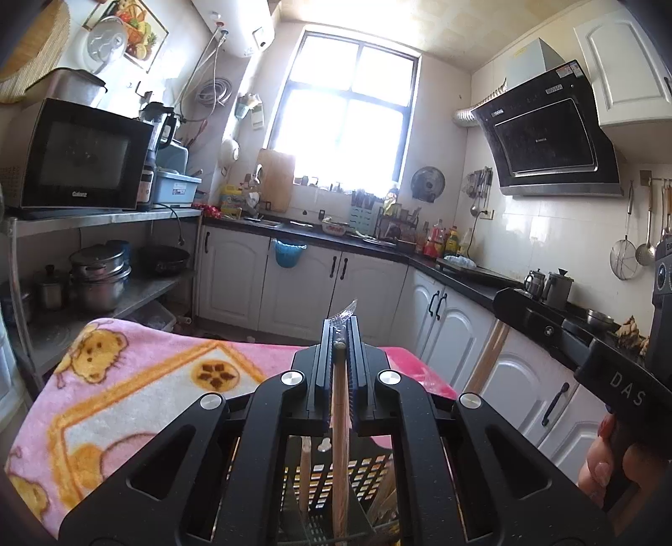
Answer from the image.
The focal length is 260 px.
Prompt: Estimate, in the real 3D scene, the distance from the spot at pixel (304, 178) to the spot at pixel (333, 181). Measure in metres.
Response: 0.23

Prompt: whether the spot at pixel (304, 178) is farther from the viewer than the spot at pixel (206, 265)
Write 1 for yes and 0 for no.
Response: 1

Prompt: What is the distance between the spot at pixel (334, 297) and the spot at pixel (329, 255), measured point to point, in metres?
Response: 0.25

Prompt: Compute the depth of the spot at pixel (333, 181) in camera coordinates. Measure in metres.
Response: 1.99

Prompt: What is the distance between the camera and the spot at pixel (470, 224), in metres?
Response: 1.79

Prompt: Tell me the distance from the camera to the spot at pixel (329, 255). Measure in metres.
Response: 1.46

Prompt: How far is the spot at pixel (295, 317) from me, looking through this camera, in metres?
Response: 1.52

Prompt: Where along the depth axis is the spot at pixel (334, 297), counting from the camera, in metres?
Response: 1.51

